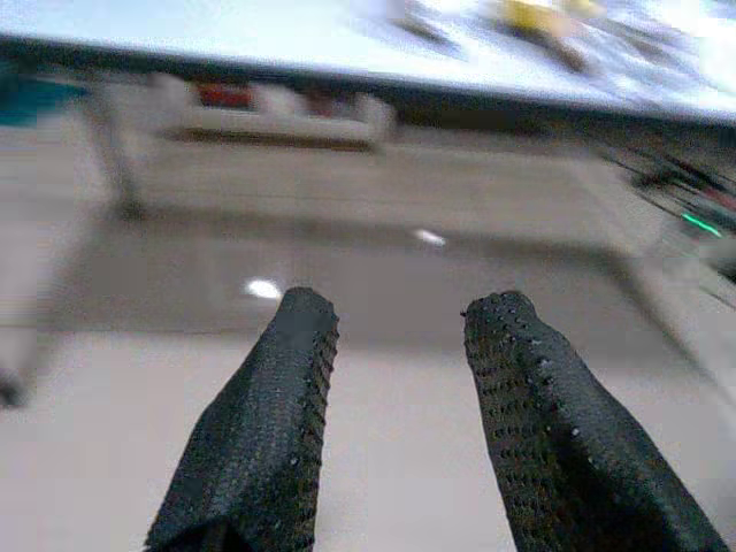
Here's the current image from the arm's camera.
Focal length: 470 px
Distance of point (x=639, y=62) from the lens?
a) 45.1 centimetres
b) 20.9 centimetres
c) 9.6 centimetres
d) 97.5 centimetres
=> a
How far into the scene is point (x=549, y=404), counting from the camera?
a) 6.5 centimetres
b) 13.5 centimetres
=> a
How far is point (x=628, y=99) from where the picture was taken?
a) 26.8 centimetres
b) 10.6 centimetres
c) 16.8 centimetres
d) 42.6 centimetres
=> d
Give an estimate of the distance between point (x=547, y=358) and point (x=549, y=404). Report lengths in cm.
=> 1.0 centimetres
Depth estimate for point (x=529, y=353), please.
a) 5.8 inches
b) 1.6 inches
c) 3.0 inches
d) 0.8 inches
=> c
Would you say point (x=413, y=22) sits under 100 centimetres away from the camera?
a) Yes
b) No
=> a
